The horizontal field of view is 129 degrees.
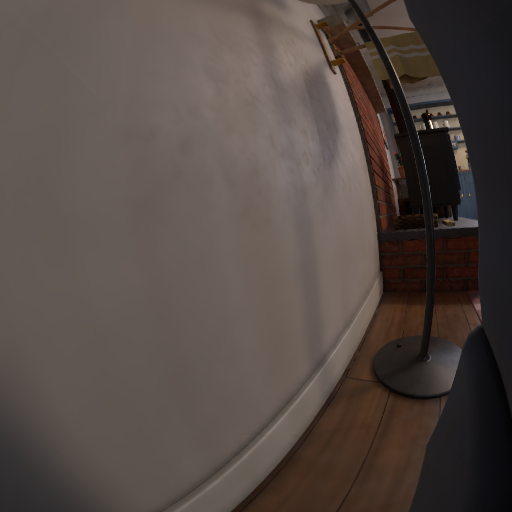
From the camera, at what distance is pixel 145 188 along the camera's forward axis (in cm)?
17.0

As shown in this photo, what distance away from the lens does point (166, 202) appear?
186 millimetres

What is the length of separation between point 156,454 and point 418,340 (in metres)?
0.695

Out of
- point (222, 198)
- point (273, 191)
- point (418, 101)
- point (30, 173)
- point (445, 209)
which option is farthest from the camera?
point (418, 101)

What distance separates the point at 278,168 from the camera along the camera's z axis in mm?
327

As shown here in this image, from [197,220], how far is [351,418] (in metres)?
0.465

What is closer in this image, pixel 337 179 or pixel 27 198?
pixel 27 198

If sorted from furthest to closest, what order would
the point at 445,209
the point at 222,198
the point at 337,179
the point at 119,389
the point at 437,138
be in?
the point at 445,209 → the point at 437,138 → the point at 337,179 → the point at 222,198 → the point at 119,389

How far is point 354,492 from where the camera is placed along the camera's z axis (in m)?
0.187

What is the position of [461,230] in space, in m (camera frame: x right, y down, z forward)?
(0.900, -0.112, 0.709)

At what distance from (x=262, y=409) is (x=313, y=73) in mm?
829

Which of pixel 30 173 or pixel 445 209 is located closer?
pixel 30 173

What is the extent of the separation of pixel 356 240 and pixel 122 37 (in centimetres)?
71.3

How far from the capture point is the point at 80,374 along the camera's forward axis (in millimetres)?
117

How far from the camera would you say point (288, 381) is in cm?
32.9

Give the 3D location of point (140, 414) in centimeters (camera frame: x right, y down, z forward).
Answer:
(-10.1, 13.8, 14.8)

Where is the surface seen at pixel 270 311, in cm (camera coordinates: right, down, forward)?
(1.9, 7.4, 29.7)

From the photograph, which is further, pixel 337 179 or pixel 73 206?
pixel 337 179

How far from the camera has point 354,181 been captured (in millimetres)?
697

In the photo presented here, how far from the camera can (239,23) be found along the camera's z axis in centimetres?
26.7

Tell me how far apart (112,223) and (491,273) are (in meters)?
0.257

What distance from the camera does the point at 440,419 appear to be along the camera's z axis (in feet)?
0.440

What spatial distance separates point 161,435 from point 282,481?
25.2 cm
